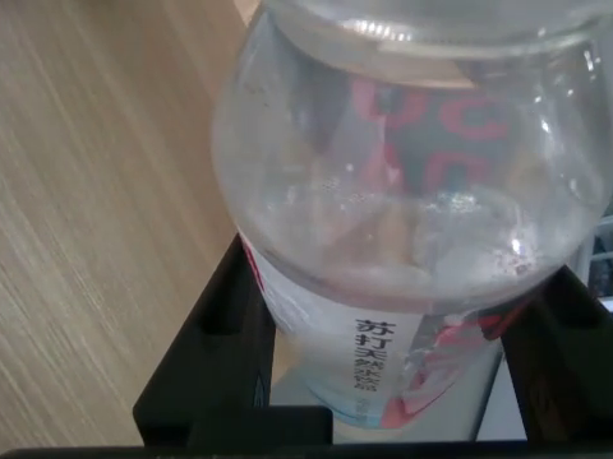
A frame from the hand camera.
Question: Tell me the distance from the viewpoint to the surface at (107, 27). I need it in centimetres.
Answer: Looks like 42.5 cm.

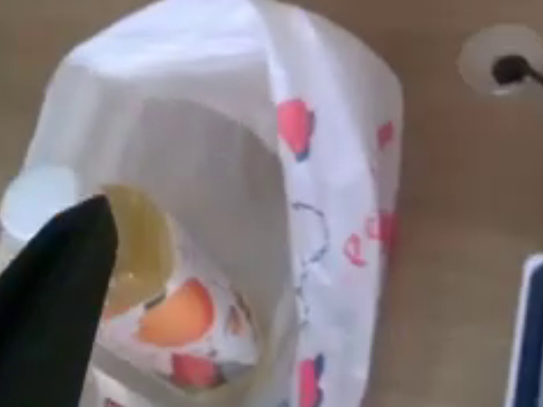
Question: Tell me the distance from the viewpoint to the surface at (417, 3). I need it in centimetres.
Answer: Looks like 55.2 cm.

